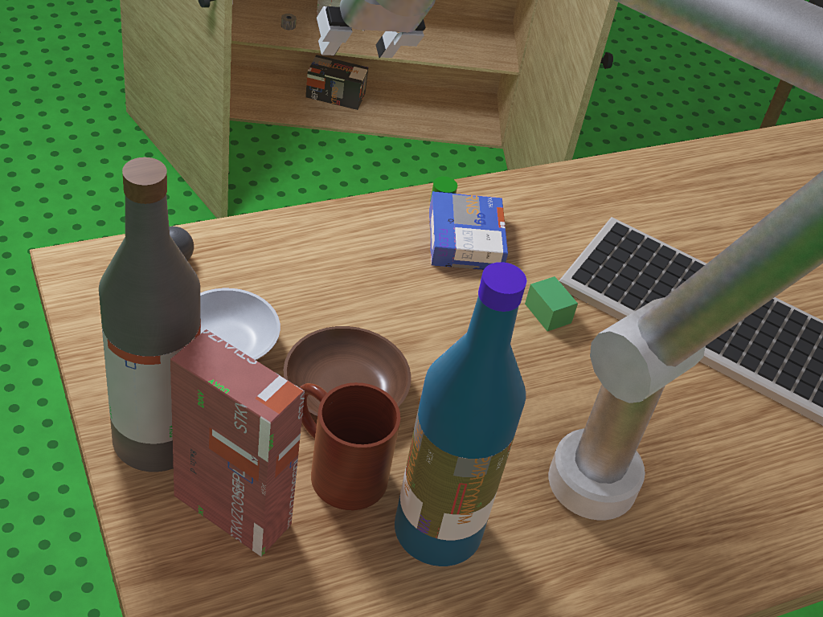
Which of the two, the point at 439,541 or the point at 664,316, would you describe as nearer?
the point at 664,316

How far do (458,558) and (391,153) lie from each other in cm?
162.8

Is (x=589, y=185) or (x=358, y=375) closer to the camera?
(x=358, y=375)

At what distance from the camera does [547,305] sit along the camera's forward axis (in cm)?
114.9

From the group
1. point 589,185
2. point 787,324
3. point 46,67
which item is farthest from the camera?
point 46,67

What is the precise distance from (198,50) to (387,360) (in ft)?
3.779

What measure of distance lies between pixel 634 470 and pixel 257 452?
350 mm

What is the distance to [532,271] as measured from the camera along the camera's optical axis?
4.015 ft

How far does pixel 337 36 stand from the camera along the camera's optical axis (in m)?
0.997

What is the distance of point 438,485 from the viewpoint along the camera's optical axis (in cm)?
88.3

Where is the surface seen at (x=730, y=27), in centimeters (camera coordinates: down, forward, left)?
(-17.1, 70.1, -19.4)

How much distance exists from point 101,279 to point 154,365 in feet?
0.251

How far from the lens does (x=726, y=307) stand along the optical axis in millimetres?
797

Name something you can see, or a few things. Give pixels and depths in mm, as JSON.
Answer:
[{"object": "box", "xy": [235, 440], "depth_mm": 860}, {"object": "keyboard", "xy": [743, 353], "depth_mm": 1159}]

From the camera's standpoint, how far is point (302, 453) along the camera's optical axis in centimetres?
102.1

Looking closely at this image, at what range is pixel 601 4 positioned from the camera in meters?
1.876

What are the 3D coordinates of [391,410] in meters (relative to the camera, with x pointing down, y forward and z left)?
(0.085, 0.964, 0.016)

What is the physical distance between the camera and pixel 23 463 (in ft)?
5.990
